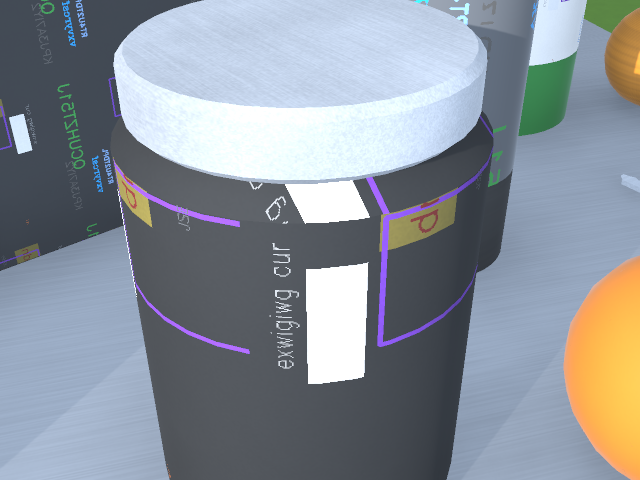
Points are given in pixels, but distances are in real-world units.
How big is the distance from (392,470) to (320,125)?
0.304 feet

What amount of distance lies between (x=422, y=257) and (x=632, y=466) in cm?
9.5

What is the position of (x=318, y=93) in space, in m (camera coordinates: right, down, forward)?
(0.000, -0.026, 0.135)

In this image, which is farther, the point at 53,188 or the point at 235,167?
the point at 53,188

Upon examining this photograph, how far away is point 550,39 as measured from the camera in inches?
15.20

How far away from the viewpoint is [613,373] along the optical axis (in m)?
0.192

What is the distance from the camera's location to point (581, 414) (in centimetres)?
20.8

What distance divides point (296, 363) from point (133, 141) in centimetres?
5.6

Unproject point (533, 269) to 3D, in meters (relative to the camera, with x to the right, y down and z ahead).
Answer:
(0.087, 0.012, 0.309)

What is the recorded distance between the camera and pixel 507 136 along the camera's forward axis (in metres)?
0.278

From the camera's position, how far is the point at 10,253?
0.308 meters

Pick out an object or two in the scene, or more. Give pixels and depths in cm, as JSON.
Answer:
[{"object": "jar", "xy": [304, 232], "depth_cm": 13.7}]

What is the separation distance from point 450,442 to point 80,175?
0.192 metres

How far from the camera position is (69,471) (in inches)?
8.83

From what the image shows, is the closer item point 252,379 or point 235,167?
point 235,167

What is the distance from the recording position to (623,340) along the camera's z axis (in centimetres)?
19.2

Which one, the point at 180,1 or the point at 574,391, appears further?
the point at 180,1

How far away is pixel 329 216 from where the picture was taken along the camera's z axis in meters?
0.137
